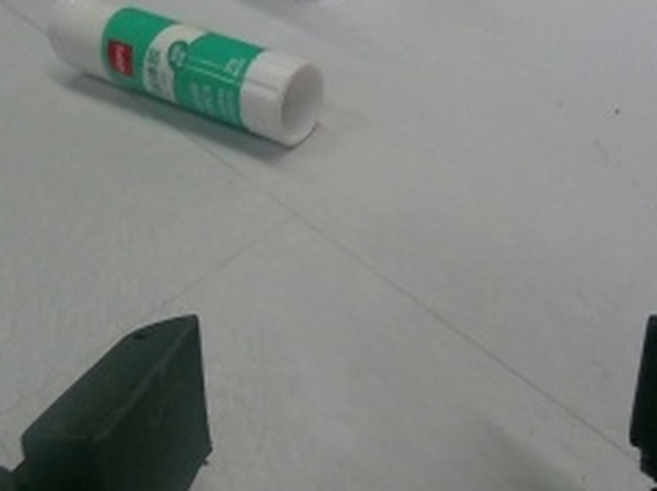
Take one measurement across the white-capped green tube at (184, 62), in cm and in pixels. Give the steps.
True span ≈ 2.3 cm
Opposite edges: (171, 100), (197, 28)
Apparent span = √((197 − 171)² + (100 − 28)²) = 77 px
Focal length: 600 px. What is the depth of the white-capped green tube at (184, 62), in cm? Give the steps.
Distance = focal length × true span / apparent span = 600 × 2.3 / 77 = 17.9 cm
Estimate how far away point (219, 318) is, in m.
0.152
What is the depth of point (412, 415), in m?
0.135
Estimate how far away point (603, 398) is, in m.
0.137
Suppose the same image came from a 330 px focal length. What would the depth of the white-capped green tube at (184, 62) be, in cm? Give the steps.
Distance = focal length × true span / apparent span = 330 × 2.3 / 77 = 9.9 cm
